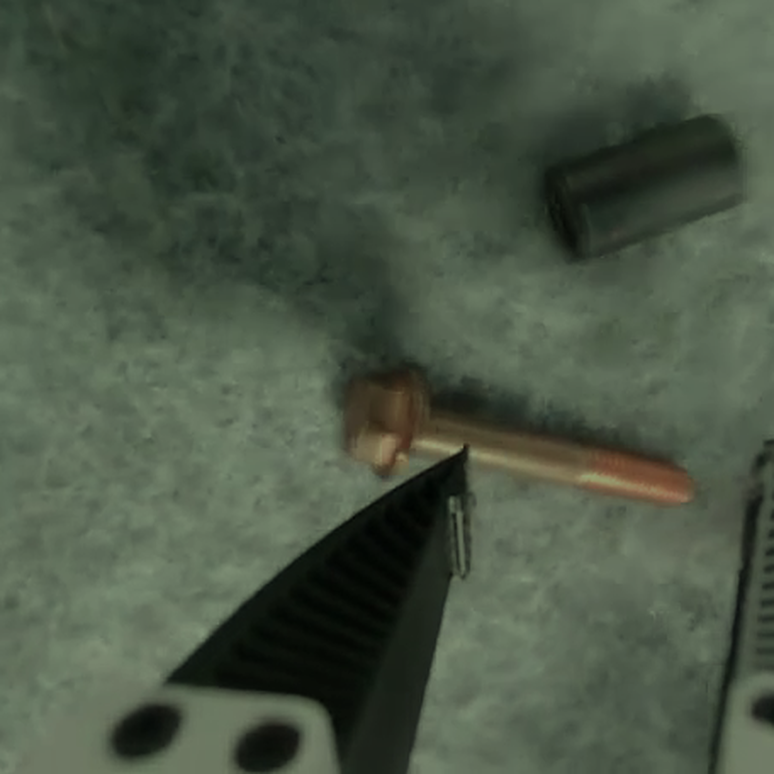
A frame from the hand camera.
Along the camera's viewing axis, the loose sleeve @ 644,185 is 5 in out.
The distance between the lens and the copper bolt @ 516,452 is 6 in.
